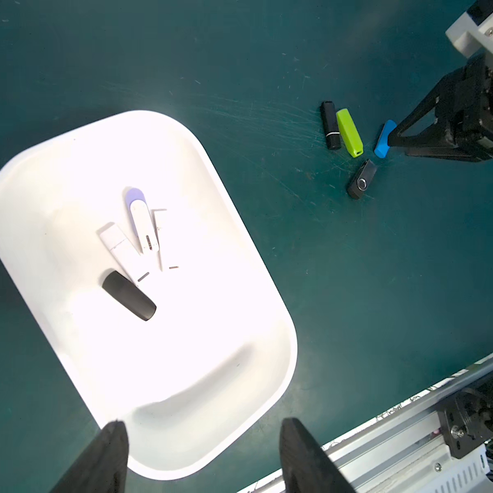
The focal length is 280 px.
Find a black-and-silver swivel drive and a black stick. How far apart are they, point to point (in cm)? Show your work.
Black-and-silver swivel drive: pixel (361, 179), depth ≈ 34.6 cm
Black stick: pixel (128, 300), depth ≈ 24.8 cm
Gap in the image plane ≈ 29.3 cm
Depth gap = 34.6 - 24.8 = 9.8 cm
Total distance = √(gap in the image plane² + depth gap²) = √(29.3² + 9.8²) = 30.9 cm
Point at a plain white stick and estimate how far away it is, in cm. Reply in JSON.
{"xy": [119, 247], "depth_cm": 25.5}
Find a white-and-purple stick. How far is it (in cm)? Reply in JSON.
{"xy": [141, 219], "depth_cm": 26.2}
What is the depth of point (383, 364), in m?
0.345
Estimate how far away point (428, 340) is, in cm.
37.1
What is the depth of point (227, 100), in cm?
30.7
